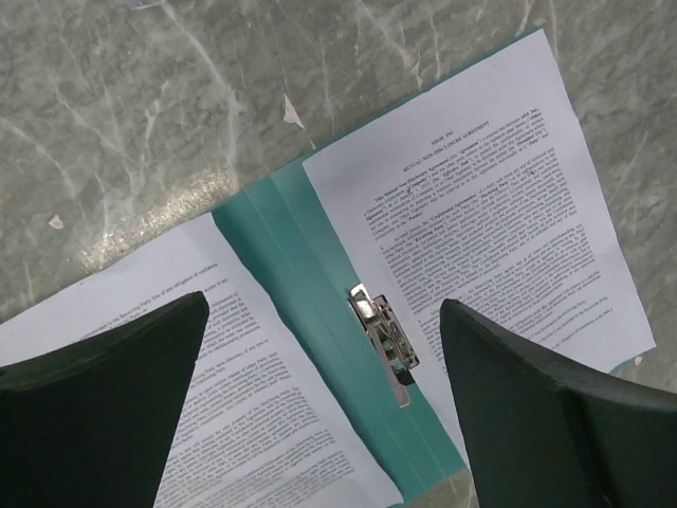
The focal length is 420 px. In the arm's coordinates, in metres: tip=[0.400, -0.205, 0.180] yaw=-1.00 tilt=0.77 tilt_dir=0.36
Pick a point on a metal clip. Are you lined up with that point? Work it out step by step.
Metal clip: at (374, 312)
Going straight down, the gripper lands at: (288, 251)
Offset right in the image ≈ 0.066 m
Offset up in the image ≈ -0.049 m
Image right, in the arm's axes = (cos(yaw), sin(yaw)) = (cos(-1.00), sin(-1.00)) = (0.540, -0.841)
Image up, in the arm's axes = (-sin(yaw), cos(yaw)) = (0.841, 0.540)
Move = offset right · image right + offset up · image up = 0.066 · (0.540, -0.841) + (-0.049) · (0.841, 0.540) = (-0.006, -0.082) m
Goal = tip + move = (0.400, -0.205) + (-0.006, -0.082) = (0.394, -0.287) m
Length of the move = √((-0.006)² + (-0.082)²) = 0.082 m
Lined up (within 0.02 m)? 0.082 ≥ 0.02, so no
